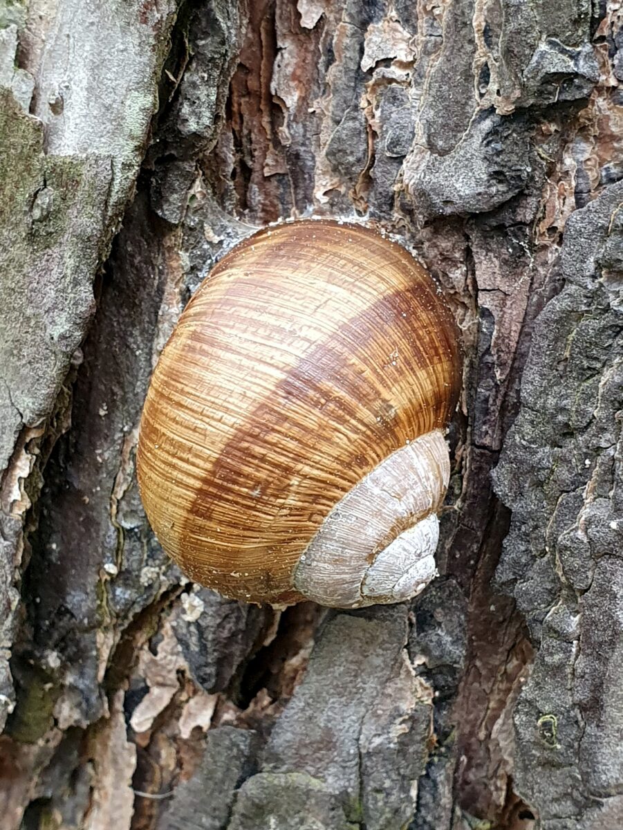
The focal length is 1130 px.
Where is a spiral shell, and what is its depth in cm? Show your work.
Location: (303, 419)
Edges: (273, 602), (336, 223)
Apparent size = √((336 - 273)² + (602 - 223)²) = 384 px
Physical size ≈ 3.8 cm
Distance from the camera = focal length × physical size / apparent size = 1130 × 3.8 / 384 = 11.2 cm
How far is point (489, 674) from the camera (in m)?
0.128
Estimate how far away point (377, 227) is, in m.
0.122
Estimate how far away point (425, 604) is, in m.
0.125
